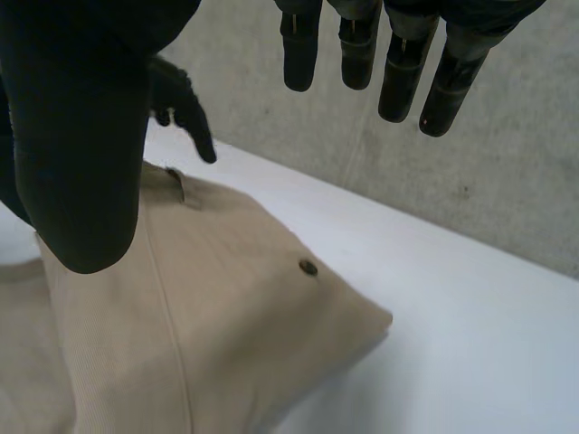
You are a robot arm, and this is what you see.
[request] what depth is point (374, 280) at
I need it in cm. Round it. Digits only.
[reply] 41
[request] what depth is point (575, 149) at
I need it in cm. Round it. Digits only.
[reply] 51
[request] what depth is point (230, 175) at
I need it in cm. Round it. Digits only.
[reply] 65
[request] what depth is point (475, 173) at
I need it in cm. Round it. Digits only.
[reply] 59
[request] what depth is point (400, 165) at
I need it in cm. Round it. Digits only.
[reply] 65
